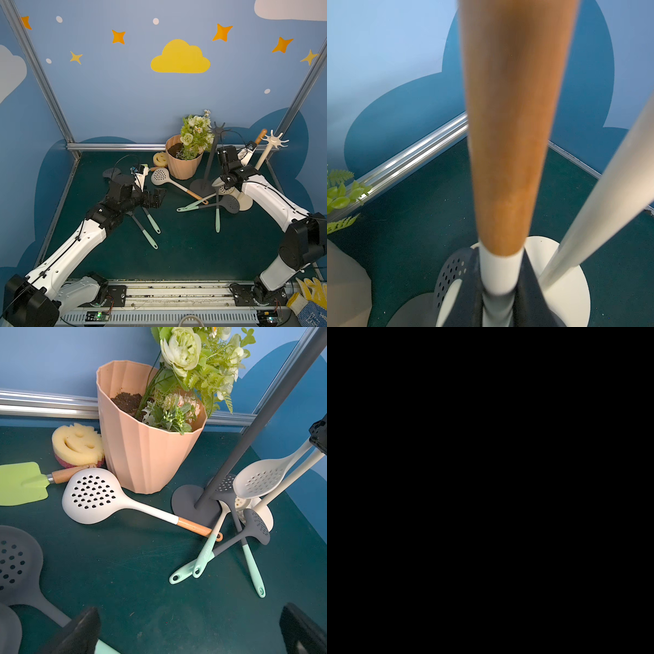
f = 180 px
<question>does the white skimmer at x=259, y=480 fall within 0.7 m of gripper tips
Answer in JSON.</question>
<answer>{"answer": true}</answer>
